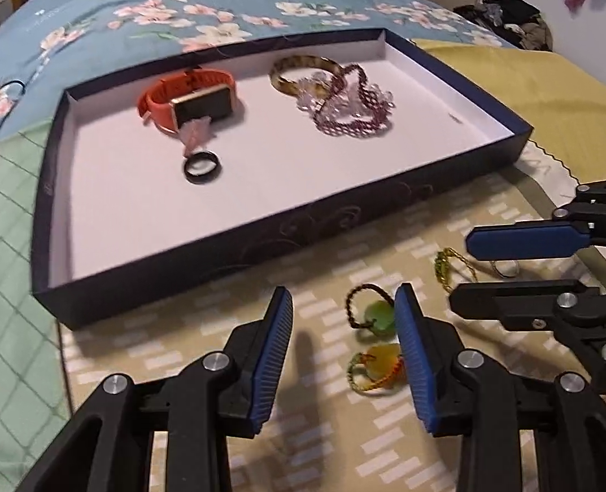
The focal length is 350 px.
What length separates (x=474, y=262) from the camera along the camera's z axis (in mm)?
163

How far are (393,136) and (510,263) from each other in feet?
0.377

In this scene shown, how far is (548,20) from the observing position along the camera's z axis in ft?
3.665

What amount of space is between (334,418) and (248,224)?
81 millimetres

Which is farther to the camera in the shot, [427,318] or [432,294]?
[432,294]

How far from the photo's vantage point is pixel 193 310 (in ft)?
0.474

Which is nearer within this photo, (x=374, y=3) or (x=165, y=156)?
(x=165, y=156)

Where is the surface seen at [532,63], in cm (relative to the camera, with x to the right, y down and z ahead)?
(31.1, -24.6, 35.1)

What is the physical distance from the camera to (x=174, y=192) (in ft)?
0.602

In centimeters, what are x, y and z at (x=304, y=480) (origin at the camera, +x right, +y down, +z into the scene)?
(-0.2, 8.5, 10.4)

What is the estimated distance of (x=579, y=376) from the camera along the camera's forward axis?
0.060m

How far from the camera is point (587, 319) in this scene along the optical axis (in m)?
0.080

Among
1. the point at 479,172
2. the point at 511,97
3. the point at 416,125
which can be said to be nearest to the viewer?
the point at 479,172

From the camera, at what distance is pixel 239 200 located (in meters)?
0.182

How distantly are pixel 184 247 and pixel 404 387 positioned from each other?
0.101 m

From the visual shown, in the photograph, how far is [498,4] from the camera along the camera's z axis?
118.8 centimetres

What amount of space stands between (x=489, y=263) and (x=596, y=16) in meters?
1.710

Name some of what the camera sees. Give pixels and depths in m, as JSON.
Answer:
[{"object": "orange pendant", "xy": [378, 359], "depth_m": 0.125}, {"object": "green pendant", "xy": [378, 317], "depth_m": 0.138}]
